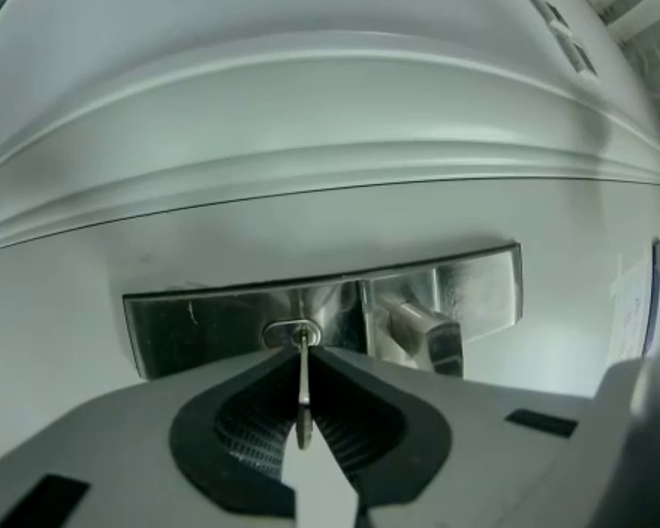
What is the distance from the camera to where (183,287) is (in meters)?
0.133

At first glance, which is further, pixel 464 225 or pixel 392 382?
pixel 464 225

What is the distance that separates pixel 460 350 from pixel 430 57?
193 millimetres

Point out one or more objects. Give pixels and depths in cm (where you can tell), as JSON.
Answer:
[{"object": "lock plate", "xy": [189, 325], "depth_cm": 12.9}, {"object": "keyhole", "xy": [294, 334], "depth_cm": 14.0}, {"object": "thin metal key", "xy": [303, 383]}]

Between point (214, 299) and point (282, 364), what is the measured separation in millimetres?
67

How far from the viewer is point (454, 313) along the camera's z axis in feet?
0.515

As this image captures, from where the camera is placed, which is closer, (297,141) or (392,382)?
(392,382)

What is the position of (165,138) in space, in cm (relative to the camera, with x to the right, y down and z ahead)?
(-10.9, -8.3, 11.3)

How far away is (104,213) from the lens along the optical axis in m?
0.118

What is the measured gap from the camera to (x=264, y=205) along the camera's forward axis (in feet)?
0.453

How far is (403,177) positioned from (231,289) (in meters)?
0.141

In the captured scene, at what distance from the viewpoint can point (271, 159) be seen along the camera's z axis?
0.133 m

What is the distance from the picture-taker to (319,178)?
5.60 inches

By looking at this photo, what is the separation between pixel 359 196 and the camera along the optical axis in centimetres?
14.9

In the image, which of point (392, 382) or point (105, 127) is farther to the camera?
point (105, 127)

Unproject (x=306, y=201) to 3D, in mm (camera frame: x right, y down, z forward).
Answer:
(-15, -41, 143)

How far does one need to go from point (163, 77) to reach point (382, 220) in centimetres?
18.7

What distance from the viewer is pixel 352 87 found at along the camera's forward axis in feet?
0.408
